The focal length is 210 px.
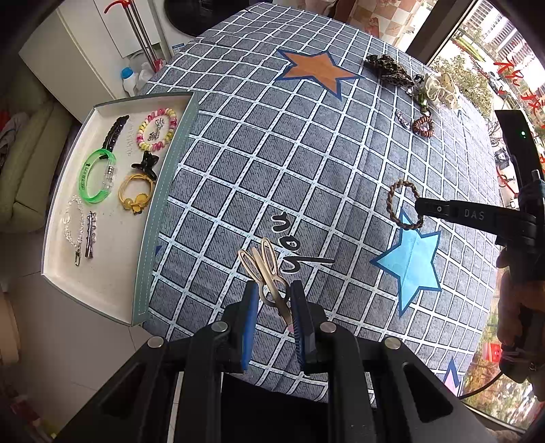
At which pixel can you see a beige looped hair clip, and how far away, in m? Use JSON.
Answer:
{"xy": [262, 262], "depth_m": 0.149}

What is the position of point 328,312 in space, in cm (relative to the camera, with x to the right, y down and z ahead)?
(6.0, 8.9, 21.9)

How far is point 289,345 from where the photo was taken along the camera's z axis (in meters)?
0.211

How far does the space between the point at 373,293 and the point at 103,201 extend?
0.376 m

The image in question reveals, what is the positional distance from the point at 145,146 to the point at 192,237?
0.481ft

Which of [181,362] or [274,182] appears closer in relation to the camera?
[181,362]

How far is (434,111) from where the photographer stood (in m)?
0.292

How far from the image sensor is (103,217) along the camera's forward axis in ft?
0.705

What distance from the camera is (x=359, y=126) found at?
0.862 feet

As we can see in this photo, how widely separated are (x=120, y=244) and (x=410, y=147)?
1.451 feet

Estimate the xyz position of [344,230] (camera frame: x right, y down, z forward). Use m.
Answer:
(0.081, -0.002, 0.237)

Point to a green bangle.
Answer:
[97, 177]

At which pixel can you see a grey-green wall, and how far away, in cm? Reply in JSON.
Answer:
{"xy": [159, 204], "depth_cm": 21.1}

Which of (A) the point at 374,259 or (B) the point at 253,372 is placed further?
(A) the point at 374,259

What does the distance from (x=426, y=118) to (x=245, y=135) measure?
0.317 m

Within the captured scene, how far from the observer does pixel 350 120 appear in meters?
0.265

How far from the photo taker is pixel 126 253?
0.695 ft

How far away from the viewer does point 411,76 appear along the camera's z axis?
0.971ft

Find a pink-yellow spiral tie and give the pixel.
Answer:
[157, 129]

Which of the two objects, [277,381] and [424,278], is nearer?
[277,381]

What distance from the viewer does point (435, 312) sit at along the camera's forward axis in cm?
22.7
